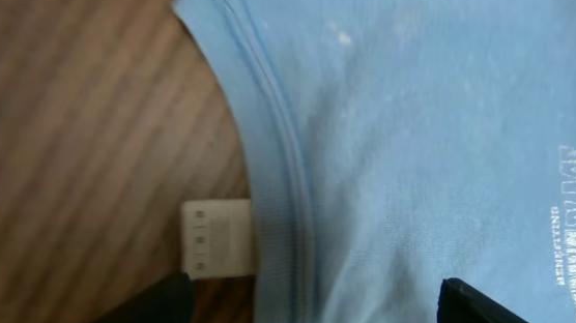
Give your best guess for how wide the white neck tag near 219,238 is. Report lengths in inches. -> I'd estimate 1.0 in.
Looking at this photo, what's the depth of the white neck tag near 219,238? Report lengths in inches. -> It's about 4.8 in away.
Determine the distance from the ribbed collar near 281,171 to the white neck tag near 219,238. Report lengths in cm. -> They're about 3.3 cm apart.
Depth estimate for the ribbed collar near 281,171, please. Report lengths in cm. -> Approximately 12.8 cm.
